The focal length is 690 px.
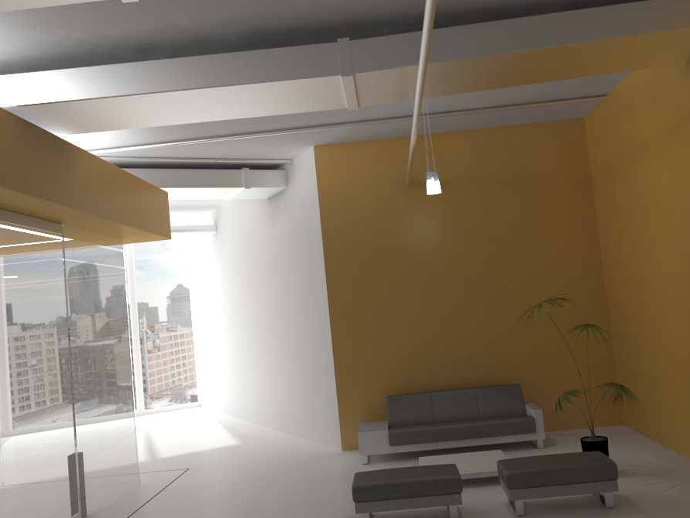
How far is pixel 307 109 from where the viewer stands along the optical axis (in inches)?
267

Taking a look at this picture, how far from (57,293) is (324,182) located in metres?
4.18

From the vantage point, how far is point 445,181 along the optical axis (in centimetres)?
1012

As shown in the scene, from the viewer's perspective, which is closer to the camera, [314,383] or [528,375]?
[528,375]

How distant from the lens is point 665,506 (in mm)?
6047

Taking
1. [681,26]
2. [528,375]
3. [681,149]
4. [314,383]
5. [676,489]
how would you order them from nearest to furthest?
1. [681,26]
2. [676,489]
3. [681,149]
4. [528,375]
5. [314,383]

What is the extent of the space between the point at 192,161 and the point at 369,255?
119 inches

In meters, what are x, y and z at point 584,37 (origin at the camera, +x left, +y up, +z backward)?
(-2.03, 1.88, -5.74)

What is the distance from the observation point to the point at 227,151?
10131 millimetres

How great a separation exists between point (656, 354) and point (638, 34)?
412 cm

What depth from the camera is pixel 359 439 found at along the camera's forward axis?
8.93m

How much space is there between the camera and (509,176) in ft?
33.0

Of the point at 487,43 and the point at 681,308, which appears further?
the point at 681,308

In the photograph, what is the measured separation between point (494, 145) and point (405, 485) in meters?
5.63

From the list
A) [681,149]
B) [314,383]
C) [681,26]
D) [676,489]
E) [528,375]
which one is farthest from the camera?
[314,383]

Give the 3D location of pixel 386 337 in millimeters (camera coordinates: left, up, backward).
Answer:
(-612, -1142, -10026)

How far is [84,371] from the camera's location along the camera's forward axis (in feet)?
26.3

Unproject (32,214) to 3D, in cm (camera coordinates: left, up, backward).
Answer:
(316, 45, -702)

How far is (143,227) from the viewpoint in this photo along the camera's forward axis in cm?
897

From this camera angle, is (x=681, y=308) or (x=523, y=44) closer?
(x=523, y=44)

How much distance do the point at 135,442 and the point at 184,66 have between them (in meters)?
5.47

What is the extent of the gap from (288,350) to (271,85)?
6425 millimetres

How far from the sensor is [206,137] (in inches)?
365
